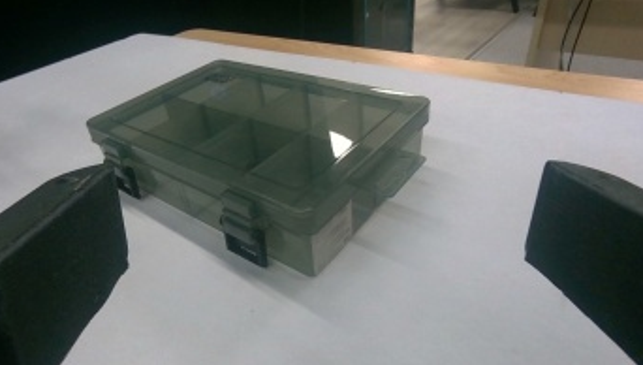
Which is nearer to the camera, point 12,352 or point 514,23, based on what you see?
point 12,352

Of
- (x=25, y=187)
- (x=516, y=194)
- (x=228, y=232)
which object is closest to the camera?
(x=228, y=232)

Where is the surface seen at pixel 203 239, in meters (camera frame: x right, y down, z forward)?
(-0.070, 0.034, 0.239)

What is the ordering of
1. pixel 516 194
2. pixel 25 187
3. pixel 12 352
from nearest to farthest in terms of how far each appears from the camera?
1. pixel 12 352
2. pixel 516 194
3. pixel 25 187

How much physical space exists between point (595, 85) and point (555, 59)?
117.5 cm

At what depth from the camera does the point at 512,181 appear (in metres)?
0.26

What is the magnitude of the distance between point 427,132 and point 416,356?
7.53 inches

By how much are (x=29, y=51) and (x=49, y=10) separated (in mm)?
105

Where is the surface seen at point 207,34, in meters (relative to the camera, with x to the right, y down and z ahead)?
(-0.192, -0.249, 0.678)

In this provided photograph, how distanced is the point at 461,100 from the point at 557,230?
0.972 feet

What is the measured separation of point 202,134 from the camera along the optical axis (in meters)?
0.25

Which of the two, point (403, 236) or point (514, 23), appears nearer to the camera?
point (403, 236)

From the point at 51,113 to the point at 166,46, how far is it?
0.21 metres

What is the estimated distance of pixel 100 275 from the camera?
0.08 metres

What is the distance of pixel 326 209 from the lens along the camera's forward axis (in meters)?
0.19

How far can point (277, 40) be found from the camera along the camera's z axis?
0.61m

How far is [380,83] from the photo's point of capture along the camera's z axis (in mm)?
404

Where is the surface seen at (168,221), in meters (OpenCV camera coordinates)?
(-0.098, 0.025, 0.255)

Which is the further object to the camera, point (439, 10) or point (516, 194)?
point (439, 10)

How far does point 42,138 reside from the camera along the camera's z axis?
0.37 meters

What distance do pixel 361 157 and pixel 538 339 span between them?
0.11 metres

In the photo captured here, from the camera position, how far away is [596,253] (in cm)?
7.7

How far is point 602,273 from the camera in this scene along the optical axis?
7.6 cm
